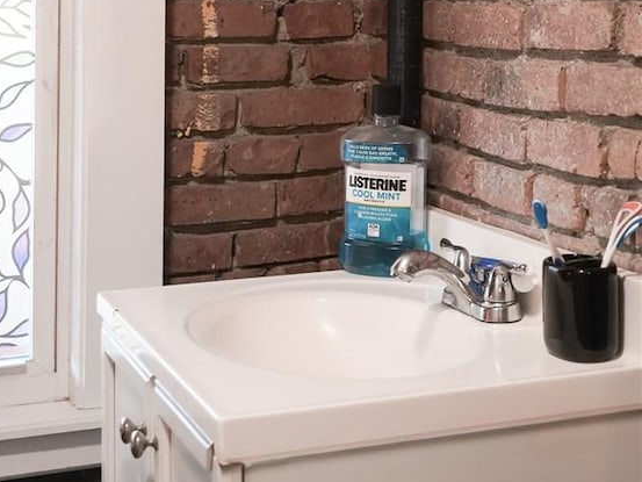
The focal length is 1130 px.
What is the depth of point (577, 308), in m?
1.272
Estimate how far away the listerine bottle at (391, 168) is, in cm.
170.0
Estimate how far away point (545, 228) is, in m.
1.320
